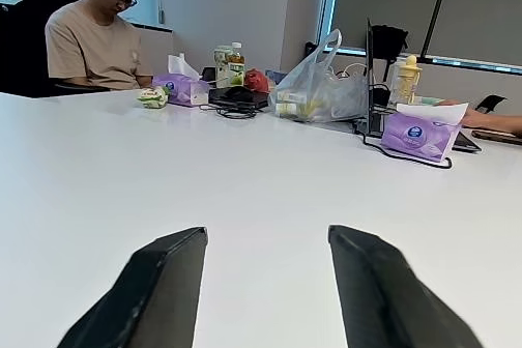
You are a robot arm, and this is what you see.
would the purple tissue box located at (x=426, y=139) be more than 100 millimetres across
No
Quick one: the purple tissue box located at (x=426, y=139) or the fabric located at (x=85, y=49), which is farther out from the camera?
The fabric
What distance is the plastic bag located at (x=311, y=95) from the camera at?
795 millimetres
